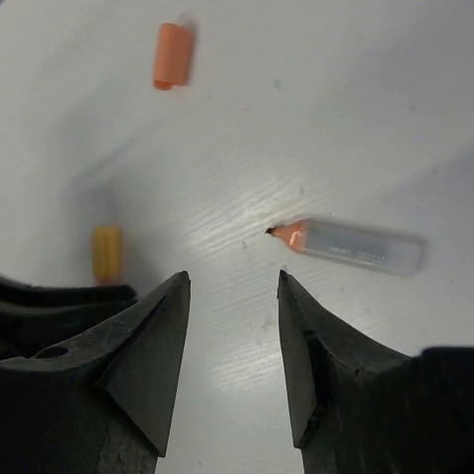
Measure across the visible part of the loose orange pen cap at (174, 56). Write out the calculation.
True size ≈ 2.5 cm
Edge pixels: (156, 54), (190, 59)
Size in pixels = √((190 - 156)² + (59 - 54)²) = 34 px
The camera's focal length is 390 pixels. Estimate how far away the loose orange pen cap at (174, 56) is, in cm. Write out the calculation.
Depth = focal length · true size / size in pixels = 390 · 2.5 / 34 = 28.7 cm
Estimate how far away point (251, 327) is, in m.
0.311
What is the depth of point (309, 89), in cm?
26.1
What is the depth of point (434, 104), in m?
0.234
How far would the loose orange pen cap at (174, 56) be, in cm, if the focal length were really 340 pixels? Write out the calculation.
Depth = focal length · true size / size in pixels = 340 · 2.5 / 34 = 25.0 cm
